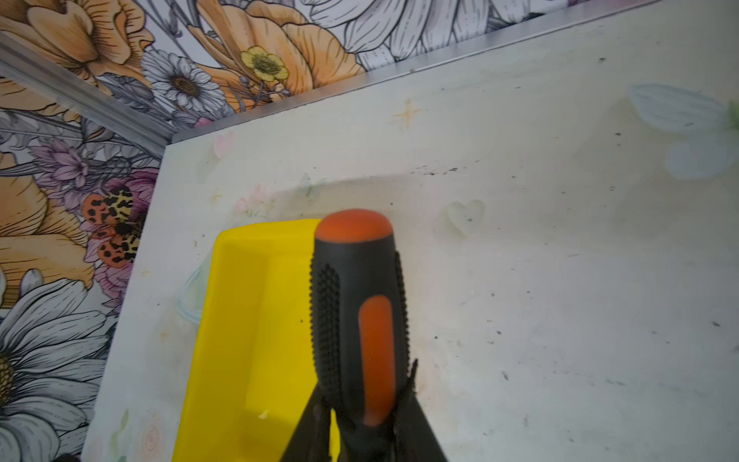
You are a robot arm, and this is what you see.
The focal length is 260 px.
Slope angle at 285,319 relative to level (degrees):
1
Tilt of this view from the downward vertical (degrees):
29
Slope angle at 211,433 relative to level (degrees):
88
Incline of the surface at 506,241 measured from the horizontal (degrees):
0
